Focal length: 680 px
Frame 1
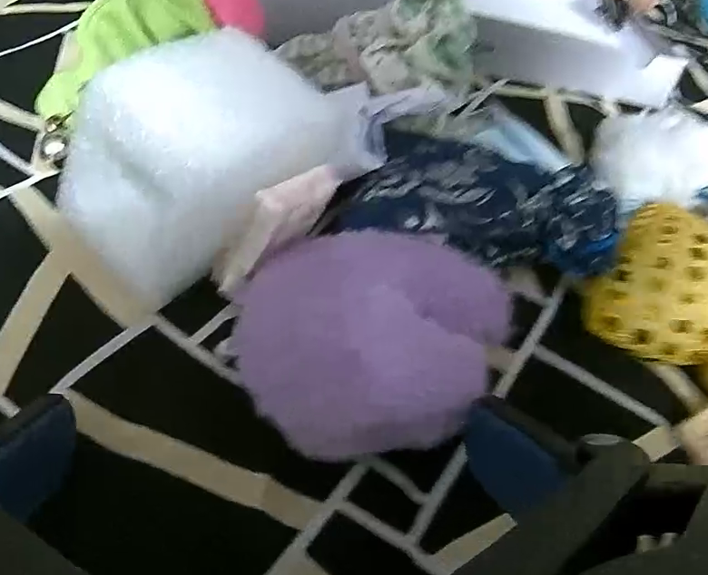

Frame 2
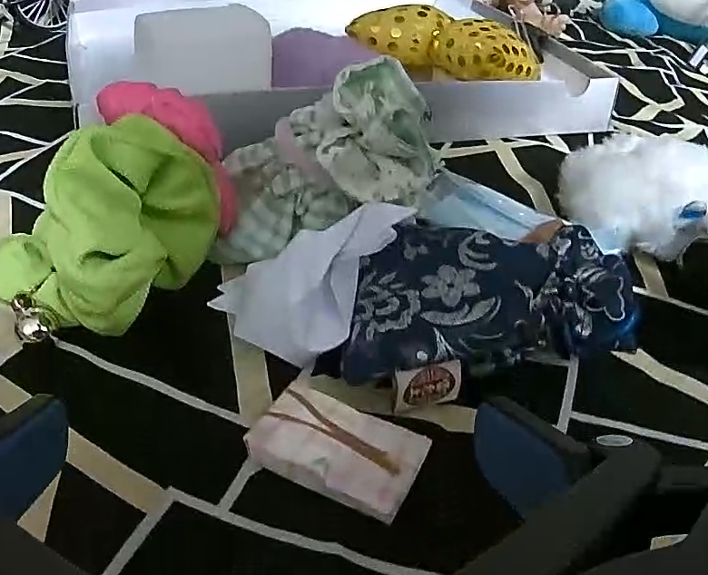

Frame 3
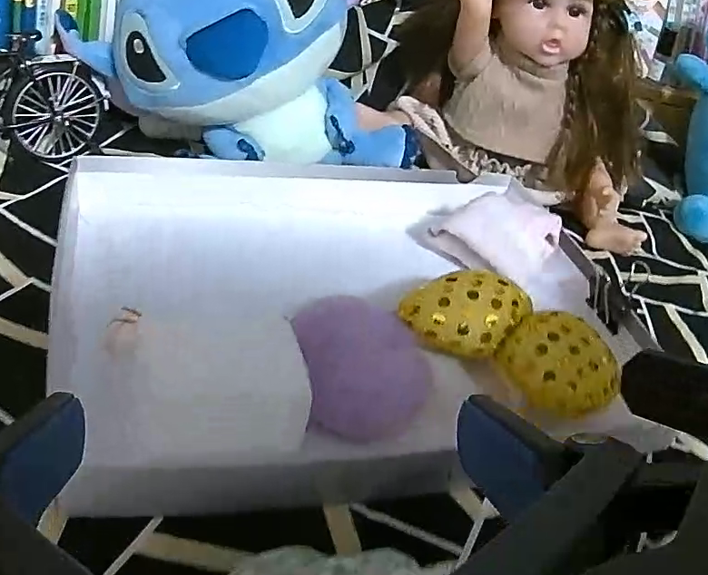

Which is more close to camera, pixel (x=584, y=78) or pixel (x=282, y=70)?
pixel (x=282, y=70)
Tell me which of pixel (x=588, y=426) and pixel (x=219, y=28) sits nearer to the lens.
pixel (x=588, y=426)
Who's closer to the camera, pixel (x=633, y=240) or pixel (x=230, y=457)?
pixel (x=230, y=457)
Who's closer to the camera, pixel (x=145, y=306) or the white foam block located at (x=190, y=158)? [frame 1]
the white foam block located at (x=190, y=158)
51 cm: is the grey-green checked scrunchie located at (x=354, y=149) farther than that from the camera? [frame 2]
no
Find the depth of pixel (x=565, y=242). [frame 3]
41.7 cm
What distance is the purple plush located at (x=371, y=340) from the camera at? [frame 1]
15.7 cm
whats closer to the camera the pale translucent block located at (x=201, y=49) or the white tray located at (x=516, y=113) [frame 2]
the pale translucent block
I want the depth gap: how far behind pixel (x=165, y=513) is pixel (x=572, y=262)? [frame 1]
6.1 cm
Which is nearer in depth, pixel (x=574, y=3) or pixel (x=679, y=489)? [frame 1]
pixel (x=679, y=489)
